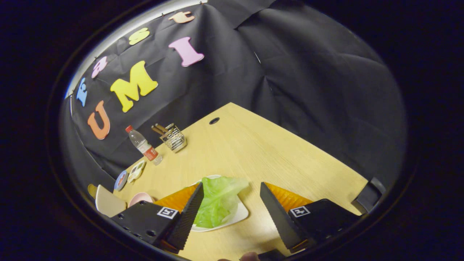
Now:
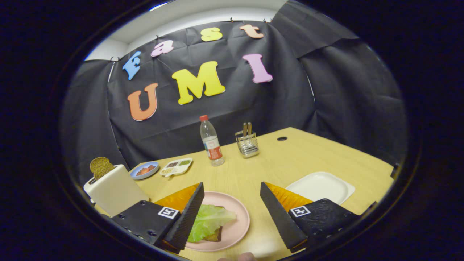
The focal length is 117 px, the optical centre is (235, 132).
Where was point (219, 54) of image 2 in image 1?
[146, 51]
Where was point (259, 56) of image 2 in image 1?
[186, 38]
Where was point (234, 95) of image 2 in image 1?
[167, 86]
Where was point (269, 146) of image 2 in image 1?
[199, 133]
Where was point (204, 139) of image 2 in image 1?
[136, 145]
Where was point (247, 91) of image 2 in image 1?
[179, 78]
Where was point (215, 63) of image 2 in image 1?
[143, 62]
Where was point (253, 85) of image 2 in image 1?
[184, 69]
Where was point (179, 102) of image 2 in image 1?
[124, 110]
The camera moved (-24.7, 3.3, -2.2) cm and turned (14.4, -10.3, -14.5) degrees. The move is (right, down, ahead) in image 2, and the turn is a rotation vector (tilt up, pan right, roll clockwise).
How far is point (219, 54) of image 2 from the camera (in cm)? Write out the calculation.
Same point in image 1: (146, 51)
Lens distortion: too large to triangulate
Estimated depth ≈ 71.1 cm
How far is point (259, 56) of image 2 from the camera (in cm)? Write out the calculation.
Same point in image 1: (186, 38)
Lens distortion: too large to triangulate
Estimated depth ≈ 73.2 cm
